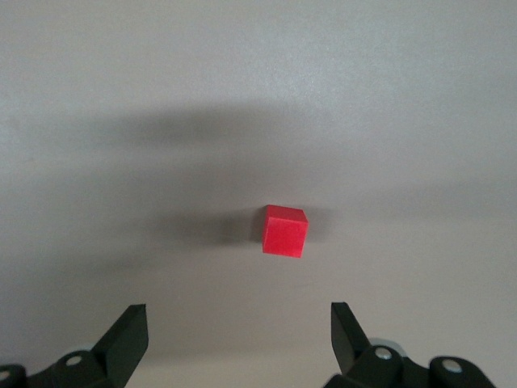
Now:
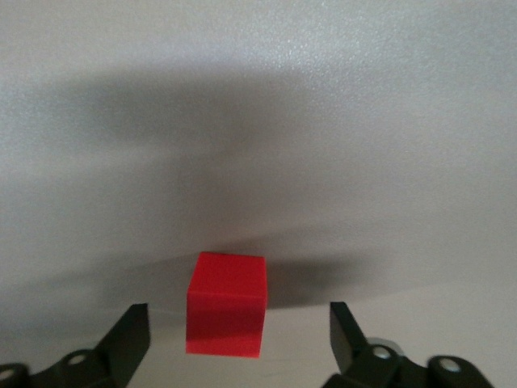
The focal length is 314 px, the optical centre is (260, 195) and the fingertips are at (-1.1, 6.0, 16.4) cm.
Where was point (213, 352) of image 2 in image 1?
[277, 251]
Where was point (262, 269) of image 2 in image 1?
[303, 214]
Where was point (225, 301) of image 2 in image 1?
[287, 223]
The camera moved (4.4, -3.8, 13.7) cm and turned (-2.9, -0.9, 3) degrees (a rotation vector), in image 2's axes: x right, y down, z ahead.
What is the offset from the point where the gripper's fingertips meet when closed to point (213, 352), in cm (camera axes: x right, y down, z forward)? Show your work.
Same point in image 1: (277, 251)
Lens distortion: small
With the camera's turn undone = (277, 251) rotated by (2.9, 0.9, -3) degrees = (284, 234)
Parallax in y = 234 - 352 = -118 px
Pixels from centre = 234 - 195 = 39 px
Depth = (focal length · move down - pixels from centre · move ahead) / parallax = (314 · (-3.8) - 39 · 13.7) / (-118) = (-1193.2 - 534.3) / (-118) = -1727.5 / (-118) = 14.6 cm
Right of the camera = (x - centre x) · depth / focal length = (213 - 260) · 14.6 / 314 = -2.2 cm
Down from the camera = (y - centre y) · depth / focal length = (352 - 195) · 14.6 / 314 = 7.3 cm
From the fingertips = (right, down, depth) - fingertips = (-2.2, 7.3, 14.6) - (-1.1, 6.0, 16.4) = (-1.1, 1.3, -1.8) cm
Between the fingers? maybe
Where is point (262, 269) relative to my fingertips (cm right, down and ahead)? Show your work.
Same point in image 1: (303, 214)
Lens distortion: small
With the camera's turn undone = (303, 214) rotated by (2.9, 0.9, -3) degrees = (308, 196)
Parallax in y = 196 - 269 = -73 px
Pixels from centre = 196 - 195 = 1 px
Depth = (focal length · move down - pixels from centre · move ahead) / parallax = (314 · (-3.8) - 1 · 13.7) / (-73) = (-1193.2 - 13.7) / (-73) = -1206.9 / (-73) = 16.5 cm
Right of the camera = (x - centre x) · depth / focal length = (262 - 260) · 16.5 / 314 = 0.1 cm
Down from the camera = (y - centre y) · depth / focal length = (269 - 195) · 16.5 / 314 = 3.9 cm
From the fingertips = (right, down, depth) - fingertips = (0.1, 3.9, 16.5) - (-1.1, 6.0, 16.4) = (1.2, -2.1, 0.1) cm
Between the fingers? no
